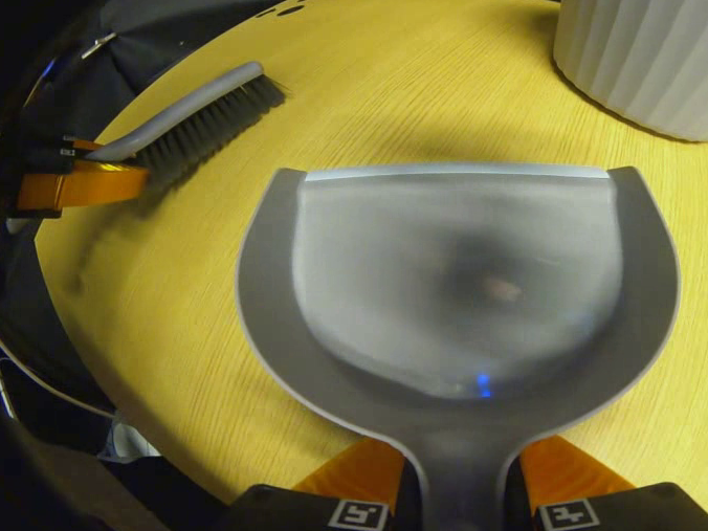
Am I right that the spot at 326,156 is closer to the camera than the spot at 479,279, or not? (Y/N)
N
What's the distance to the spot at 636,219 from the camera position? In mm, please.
118
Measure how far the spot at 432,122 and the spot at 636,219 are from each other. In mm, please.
144
